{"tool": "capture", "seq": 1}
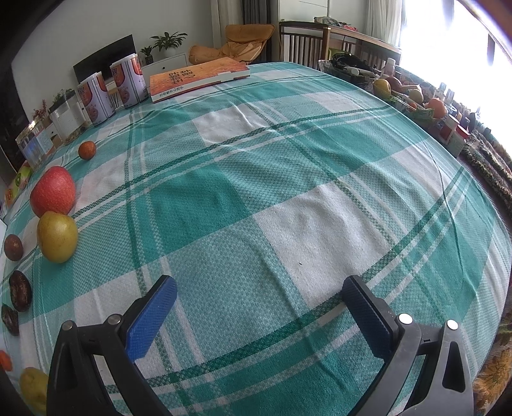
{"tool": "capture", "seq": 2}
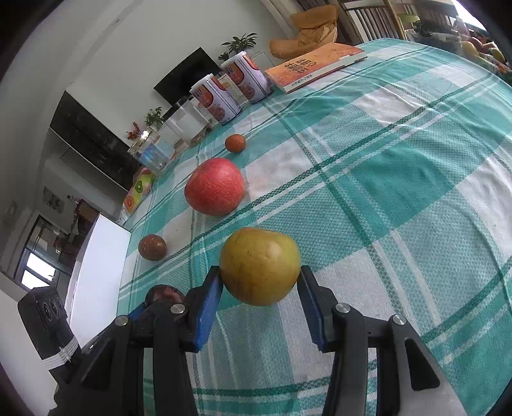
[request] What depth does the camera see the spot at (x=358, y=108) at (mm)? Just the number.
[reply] 195
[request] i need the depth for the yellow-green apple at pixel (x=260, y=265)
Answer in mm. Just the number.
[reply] 94
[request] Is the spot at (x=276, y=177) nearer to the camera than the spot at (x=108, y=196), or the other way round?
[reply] spot at (x=276, y=177)
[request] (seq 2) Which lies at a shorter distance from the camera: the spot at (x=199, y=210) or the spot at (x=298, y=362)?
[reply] spot at (x=298, y=362)
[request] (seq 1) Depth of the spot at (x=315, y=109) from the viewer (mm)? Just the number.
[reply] 234
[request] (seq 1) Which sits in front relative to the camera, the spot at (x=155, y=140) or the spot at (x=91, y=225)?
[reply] spot at (x=91, y=225)
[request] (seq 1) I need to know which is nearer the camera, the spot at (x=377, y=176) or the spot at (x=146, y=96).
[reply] spot at (x=377, y=176)
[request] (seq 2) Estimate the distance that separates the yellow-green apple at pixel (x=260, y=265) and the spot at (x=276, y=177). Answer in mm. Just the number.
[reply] 138
